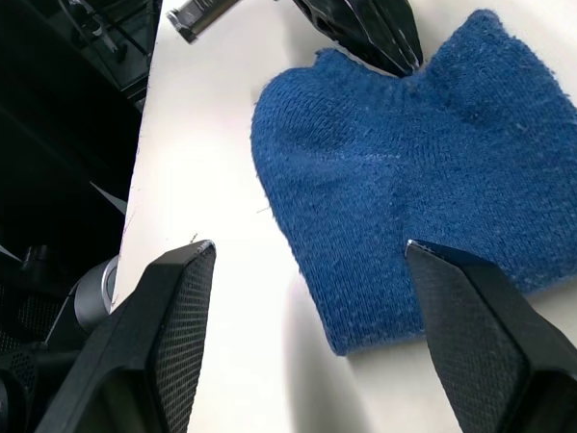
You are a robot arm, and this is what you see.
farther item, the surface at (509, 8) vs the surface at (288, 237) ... The surface at (509, 8)
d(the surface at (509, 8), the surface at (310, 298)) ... 14.2 centimeters
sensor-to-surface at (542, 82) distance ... 11.8 centimeters
